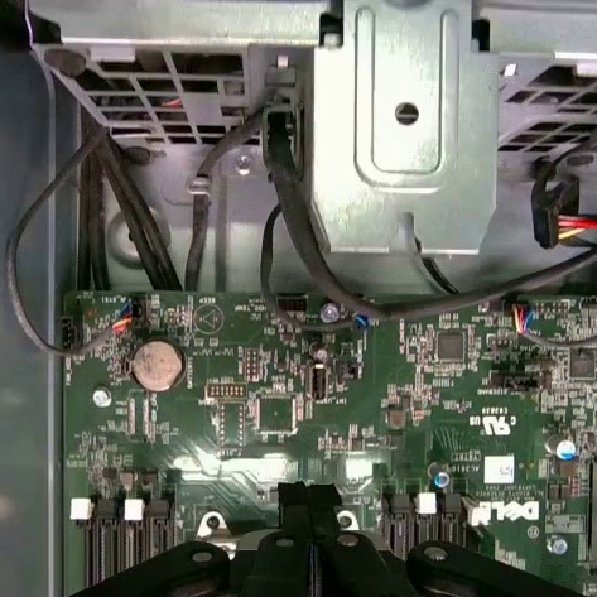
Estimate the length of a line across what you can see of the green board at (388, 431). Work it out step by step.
Real size ≈ 22.8 cm
Edges: (65, 386), (592, 460)
Size in pixels = √((592 - 65)² + (460 - 386)²) = 532 px
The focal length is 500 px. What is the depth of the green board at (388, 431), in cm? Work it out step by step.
Distance = focal length × real size / size in pixels = 500 × 22.8 / 532 = 21.4 cm
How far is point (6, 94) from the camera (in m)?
0.164
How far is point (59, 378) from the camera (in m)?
0.205
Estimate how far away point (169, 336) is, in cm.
20.8
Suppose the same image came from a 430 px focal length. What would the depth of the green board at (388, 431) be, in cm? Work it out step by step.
Distance = focal length × real size / size in pixels = 430 × 22.8 / 532 = 18.4 cm
